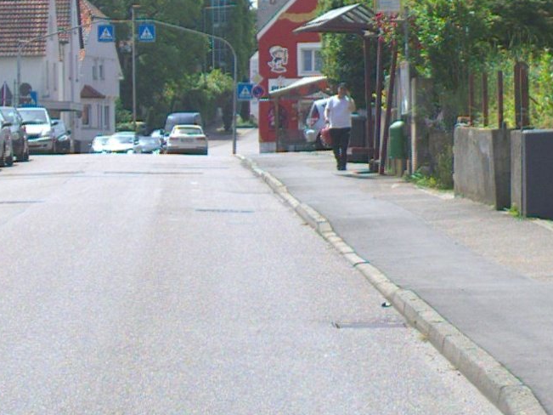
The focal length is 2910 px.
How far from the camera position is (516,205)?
32.8m

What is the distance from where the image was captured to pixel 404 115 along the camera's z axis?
52.9 m

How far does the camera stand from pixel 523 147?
113ft

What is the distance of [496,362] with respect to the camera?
51.1 feet

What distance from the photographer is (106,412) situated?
1363cm

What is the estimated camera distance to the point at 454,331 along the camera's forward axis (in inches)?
710

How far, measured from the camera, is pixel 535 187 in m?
34.3
